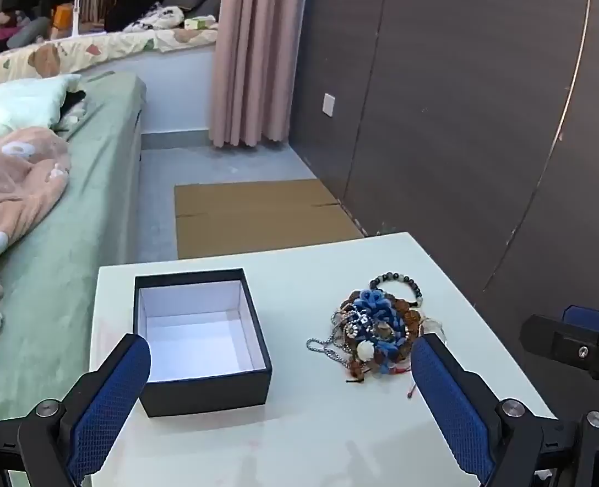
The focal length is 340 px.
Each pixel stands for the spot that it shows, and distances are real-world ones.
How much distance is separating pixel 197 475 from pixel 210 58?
1724 millimetres

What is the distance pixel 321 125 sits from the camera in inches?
58.75

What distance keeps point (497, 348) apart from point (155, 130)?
5.783 ft

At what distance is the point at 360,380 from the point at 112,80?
1.468 metres

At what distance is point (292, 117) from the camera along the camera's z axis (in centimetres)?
177.0

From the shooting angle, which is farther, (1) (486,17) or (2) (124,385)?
(1) (486,17)

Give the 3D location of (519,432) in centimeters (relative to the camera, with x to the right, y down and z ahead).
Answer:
(5.2, 4.4, 5.8)

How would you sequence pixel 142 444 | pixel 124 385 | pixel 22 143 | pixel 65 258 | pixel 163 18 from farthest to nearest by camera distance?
pixel 163 18 > pixel 22 143 > pixel 65 258 > pixel 142 444 > pixel 124 385

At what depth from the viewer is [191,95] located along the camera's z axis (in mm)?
1564

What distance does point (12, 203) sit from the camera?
38.3 centimetres

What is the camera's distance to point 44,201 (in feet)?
1.386

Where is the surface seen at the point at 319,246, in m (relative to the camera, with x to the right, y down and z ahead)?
(0.027, 0.004, 0.453)

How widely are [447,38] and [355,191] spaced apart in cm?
69.0

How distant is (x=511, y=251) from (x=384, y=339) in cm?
55.0

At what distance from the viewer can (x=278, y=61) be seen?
1.498m

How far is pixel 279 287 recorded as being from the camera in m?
0.385

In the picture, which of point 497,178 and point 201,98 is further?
point 201,98

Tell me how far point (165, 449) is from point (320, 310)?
215 mm

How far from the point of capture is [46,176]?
47.6 cm

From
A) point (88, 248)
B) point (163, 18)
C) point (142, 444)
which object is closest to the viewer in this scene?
point (142, 444)

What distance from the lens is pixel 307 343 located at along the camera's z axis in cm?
32.8

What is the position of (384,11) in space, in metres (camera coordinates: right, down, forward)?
(0.300, -0.783, 0.933)

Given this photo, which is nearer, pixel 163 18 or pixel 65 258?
pixel 65 258
